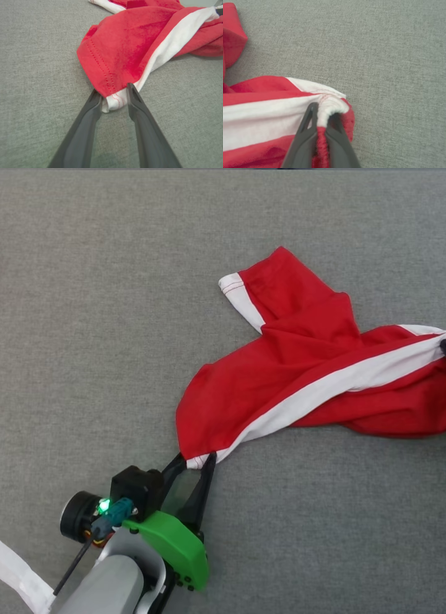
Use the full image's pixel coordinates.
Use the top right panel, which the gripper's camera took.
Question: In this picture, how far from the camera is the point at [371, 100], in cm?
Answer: 13.9 centimetres

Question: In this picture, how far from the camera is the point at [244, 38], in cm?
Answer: 16.7 centimetres

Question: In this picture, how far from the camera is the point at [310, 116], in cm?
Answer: 9.2 centimetres

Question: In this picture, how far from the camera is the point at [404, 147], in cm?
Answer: 12.1 centimetres

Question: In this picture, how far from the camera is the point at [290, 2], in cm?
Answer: 21.5 centimetres

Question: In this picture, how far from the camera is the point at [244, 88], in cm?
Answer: 13.3 centimetres

